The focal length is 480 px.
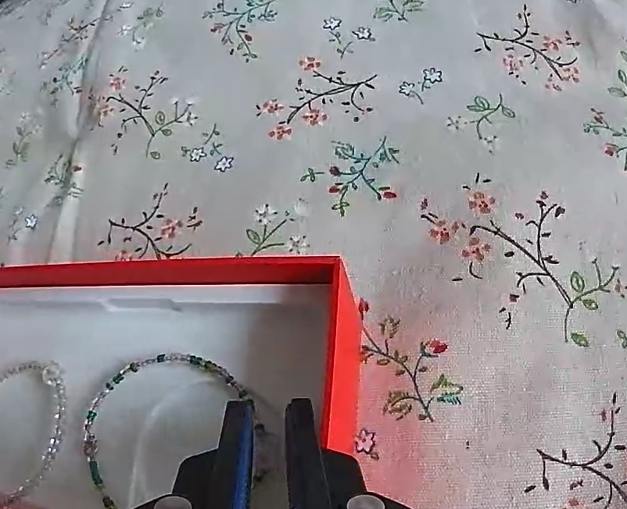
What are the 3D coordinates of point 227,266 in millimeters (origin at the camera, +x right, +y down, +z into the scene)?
(-25, 3, 138)

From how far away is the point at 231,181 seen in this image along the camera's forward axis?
221 mm

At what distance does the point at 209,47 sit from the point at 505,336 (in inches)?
8.50

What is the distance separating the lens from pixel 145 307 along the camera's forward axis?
0.154 metres

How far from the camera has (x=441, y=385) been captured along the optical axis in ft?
0.516

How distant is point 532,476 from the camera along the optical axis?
133 mm

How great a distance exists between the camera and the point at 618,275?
0.514ft

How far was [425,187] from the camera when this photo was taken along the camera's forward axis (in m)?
0.193

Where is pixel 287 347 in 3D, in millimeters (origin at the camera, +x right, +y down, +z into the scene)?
(-7, 27, 137)

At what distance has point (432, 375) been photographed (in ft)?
0.524

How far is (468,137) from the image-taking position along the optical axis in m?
0.200

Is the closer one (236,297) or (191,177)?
(236,297)

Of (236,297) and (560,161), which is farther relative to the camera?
(560,161)

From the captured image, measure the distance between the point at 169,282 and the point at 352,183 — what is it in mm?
92

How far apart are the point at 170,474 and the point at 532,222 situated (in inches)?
6.18

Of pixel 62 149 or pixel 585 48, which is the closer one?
pixel 585 48

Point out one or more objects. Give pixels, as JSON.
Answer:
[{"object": "clear bracelet", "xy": [53, 415]}, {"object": "green bracelet", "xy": [141, 364]}]

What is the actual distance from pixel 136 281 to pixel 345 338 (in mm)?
72
